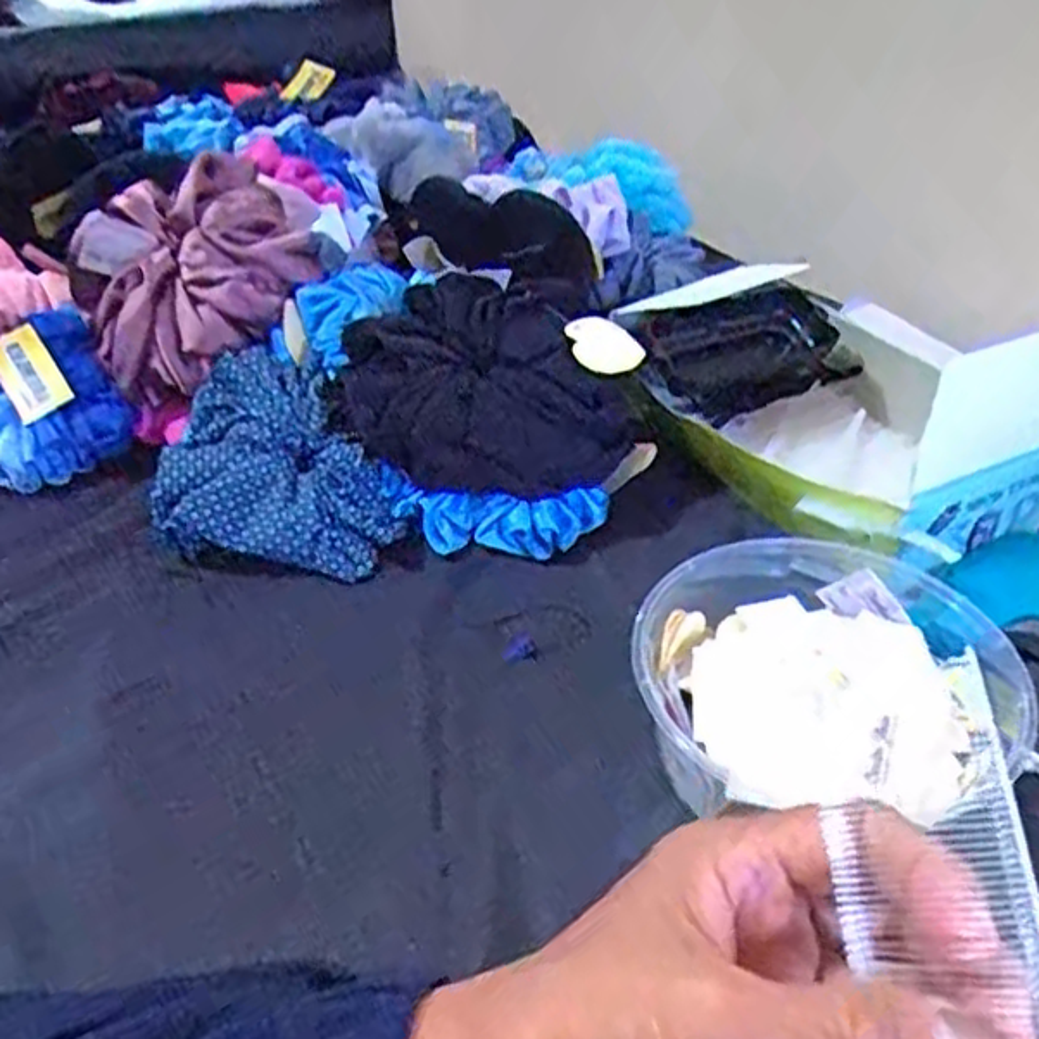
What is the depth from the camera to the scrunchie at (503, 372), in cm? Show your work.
Edge pixels: (328, 393), (624, 395)
Physical size across the view ≈ 15.7 cm
Size in the image = √((624 − 328)² + (395 − 393)²) = 296 px
Focal length ≈ 1000 px
Distance = focal length × physical size ÷ size in the image = 1000 × 15.7 ÷ 296 = 53.0 cm
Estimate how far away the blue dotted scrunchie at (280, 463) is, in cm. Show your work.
Edge pixels: (151, 519), (410, 521)
Physical size across the view ≈ 13.5 cm
Size in the image = √((410 − 151)² + (521 − 519)²) = 259 px
Distance = focal length × physical size ÷ size in the image = 1000 × 13.5 ÷ 259 = 52.1 cm
